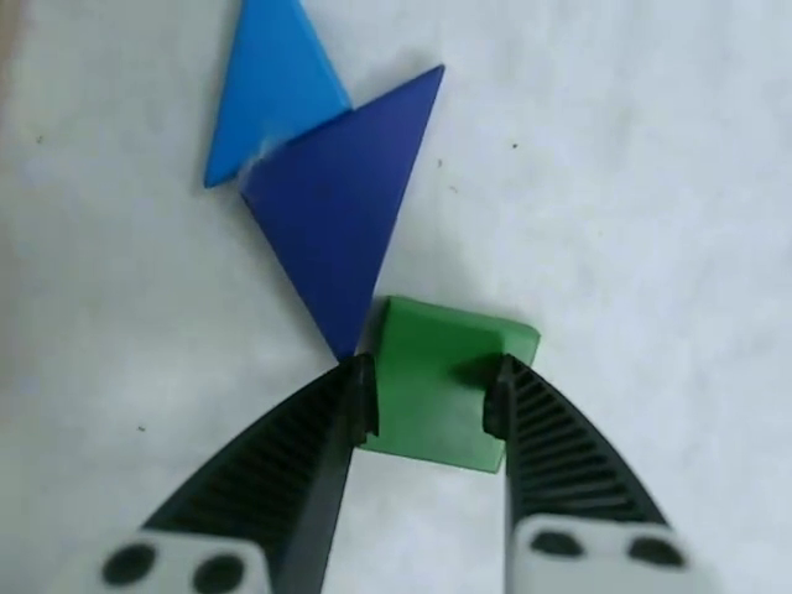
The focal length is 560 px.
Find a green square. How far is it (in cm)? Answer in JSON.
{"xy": [433, 415], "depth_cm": 12.7}
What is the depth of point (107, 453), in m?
0.136
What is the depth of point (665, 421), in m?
0.133
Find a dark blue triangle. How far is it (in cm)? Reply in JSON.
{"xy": [335, 199], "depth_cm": 11.4}
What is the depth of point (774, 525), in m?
0.140
